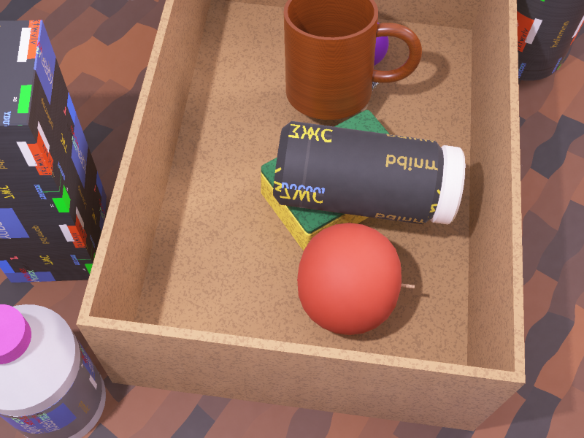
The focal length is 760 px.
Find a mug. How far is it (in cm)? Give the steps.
Location: (338, 62)
Edges: (285, 59), (420, 59)
Span in pixels = 420 − 285 = 135 px
Physical span ≈ 10.6 cm
Distance from the camera = focal length × physical span ÷ span in pixels = 760 × 10.6 ÷ 135 = 59.7 cm
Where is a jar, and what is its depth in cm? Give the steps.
Location: (368, 174)
Edges: (277, 161), (463, 187)
Span in pixels = √((463 − 277)² + (187 − 161)²) = 188 px
Physical span ≈ 12.9 cm
Distance from the camera = focal length × physical span ÷ span in pixels = 760 × 12.9 ÷ 188 = 52.1 cm
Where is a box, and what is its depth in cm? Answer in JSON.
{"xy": [43, 166], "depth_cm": 43.6}
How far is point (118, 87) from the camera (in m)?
0.67
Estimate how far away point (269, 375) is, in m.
0.48
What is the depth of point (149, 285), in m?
0.58
